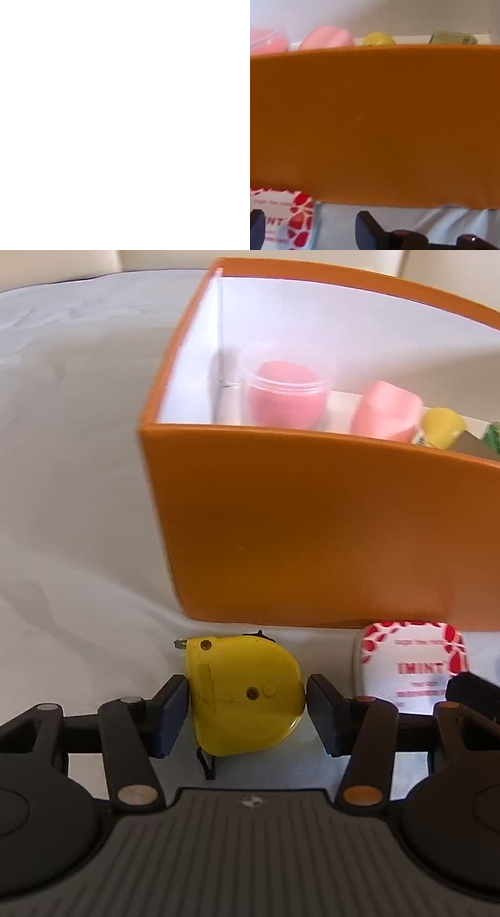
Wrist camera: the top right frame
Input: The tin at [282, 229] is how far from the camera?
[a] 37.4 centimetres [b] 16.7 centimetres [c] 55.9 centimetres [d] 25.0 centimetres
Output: [b] 16.7 centimetres
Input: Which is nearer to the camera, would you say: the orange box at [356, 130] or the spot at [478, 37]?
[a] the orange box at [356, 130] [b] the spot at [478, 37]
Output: [a] the orange box at [356, 130]
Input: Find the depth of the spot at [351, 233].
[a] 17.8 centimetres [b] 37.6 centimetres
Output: [a] 17.8 centimetres
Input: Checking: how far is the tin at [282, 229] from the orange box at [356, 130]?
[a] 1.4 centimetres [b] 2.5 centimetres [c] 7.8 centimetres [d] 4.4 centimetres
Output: [c] 7.8 centimetres
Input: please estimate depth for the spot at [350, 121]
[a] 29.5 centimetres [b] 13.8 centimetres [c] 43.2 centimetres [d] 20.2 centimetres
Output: [b] 13.8 centimetres
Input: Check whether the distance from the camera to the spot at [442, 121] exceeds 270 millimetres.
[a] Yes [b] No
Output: [b] No
